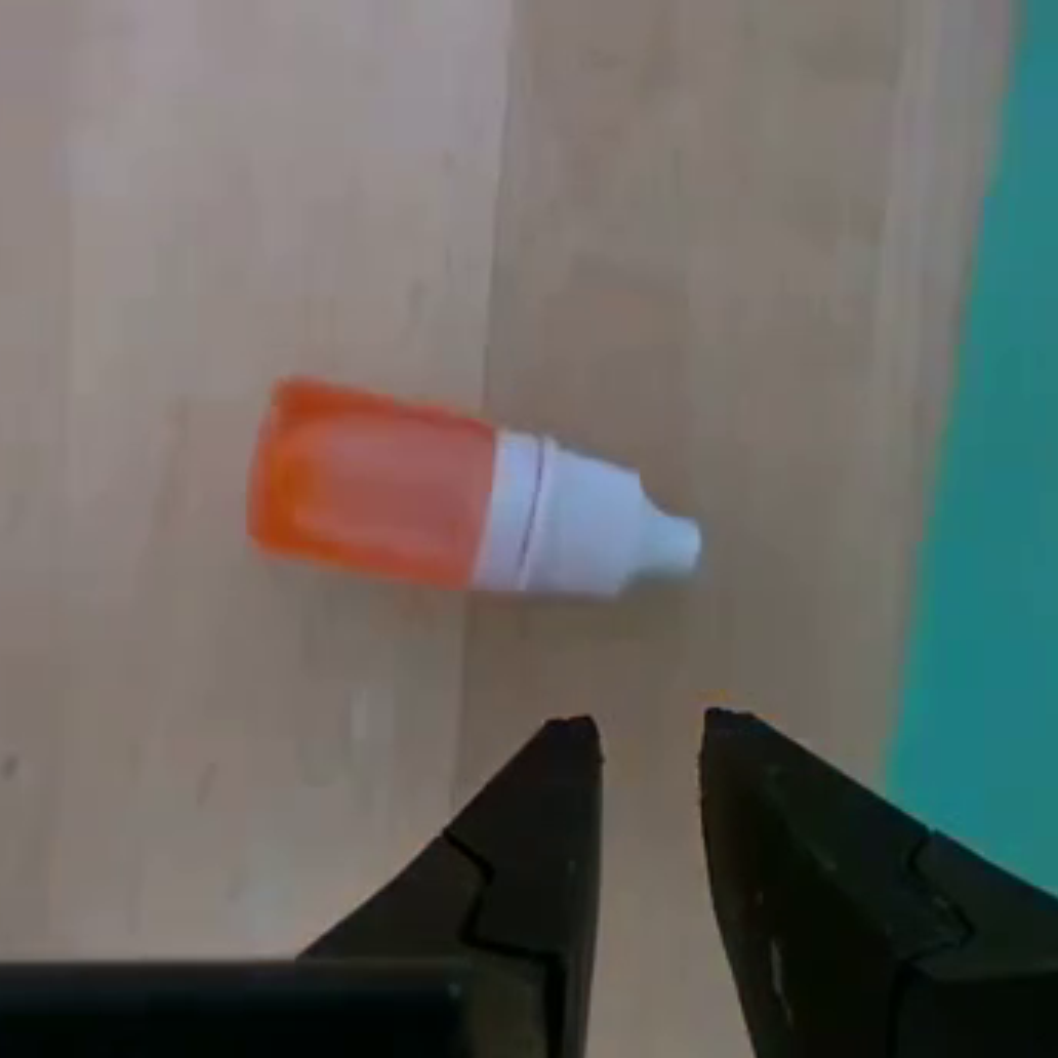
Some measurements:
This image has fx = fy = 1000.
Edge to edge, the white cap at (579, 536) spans 15 millimetres.
